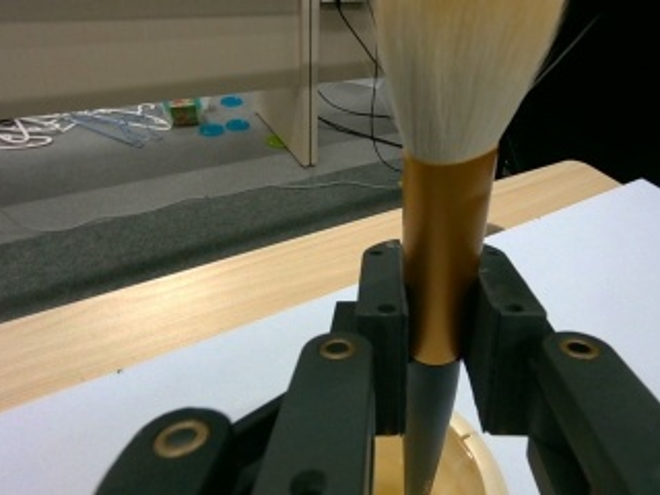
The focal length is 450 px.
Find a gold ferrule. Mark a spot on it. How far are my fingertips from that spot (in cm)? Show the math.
Where the fingertips would meet: at (431, 277), depth ≈ 11.4 cm
Gold ferrule: at (446, 190), depth ≈ 7.7 cm
Forward = object depth - fingertip depth = 7.7 - 11.4 = -3.7 cm
Right of the fingertips ≈ -0.1 cm
Down from the fingertips ≈ -1.7 cm
Distance = sqrt(forward^2 + right^2 + down^2) = sqrt((-3.7)^2 + (-0.1)^2 + (-1.7)^2) = 4.1 cm
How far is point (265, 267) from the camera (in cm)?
40.8
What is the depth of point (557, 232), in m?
0.466
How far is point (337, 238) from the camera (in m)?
0.452
